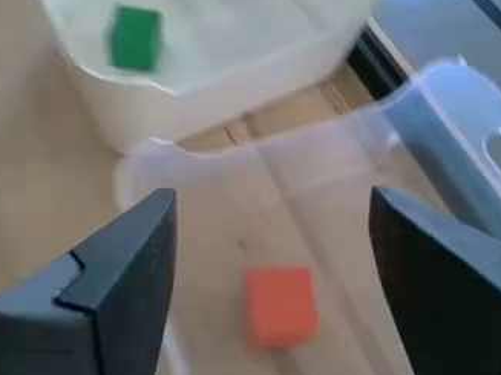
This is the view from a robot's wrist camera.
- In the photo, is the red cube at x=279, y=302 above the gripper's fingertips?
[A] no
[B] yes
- A
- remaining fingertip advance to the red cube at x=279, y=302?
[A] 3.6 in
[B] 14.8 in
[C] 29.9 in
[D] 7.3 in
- A
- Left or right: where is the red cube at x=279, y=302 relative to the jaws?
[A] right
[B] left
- A
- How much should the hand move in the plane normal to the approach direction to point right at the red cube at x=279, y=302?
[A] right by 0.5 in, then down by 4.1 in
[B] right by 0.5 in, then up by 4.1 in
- A
